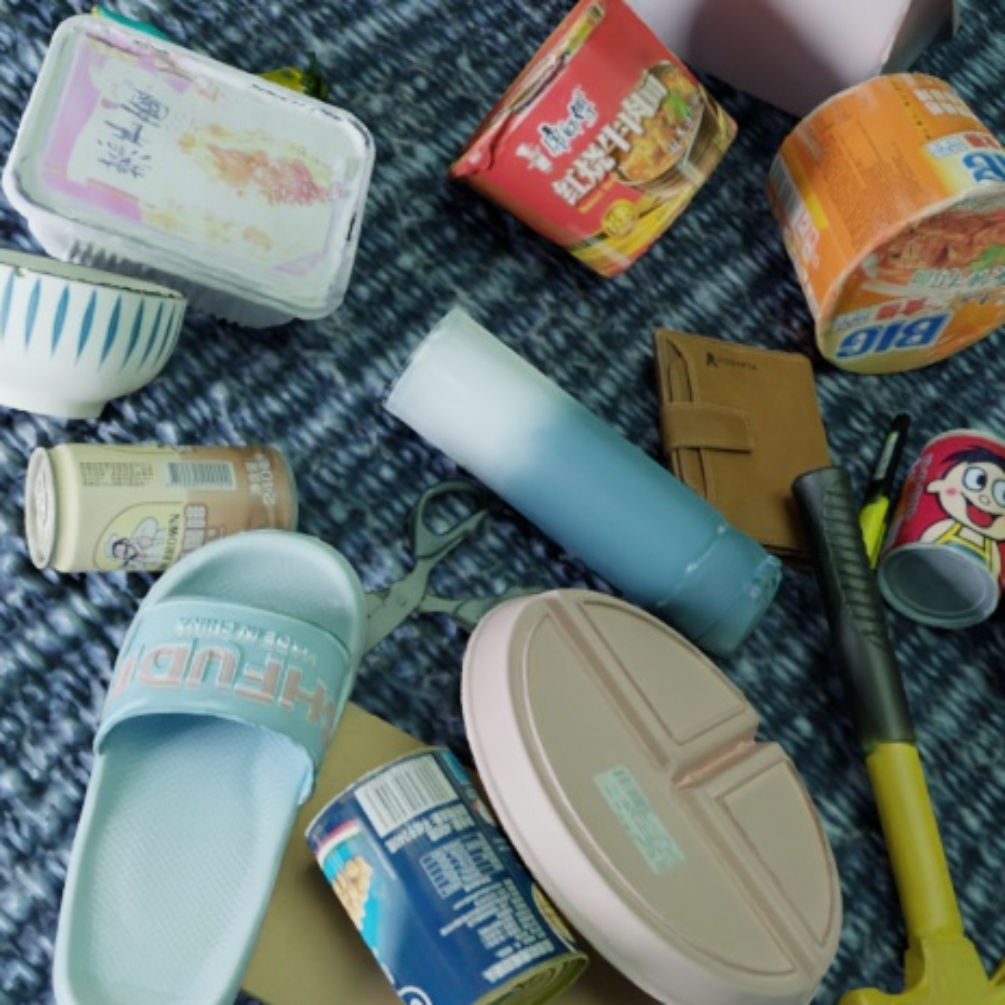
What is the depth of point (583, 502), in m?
0.97
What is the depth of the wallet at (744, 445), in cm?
107.8
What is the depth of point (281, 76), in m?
1.06
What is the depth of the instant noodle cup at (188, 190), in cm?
100.4
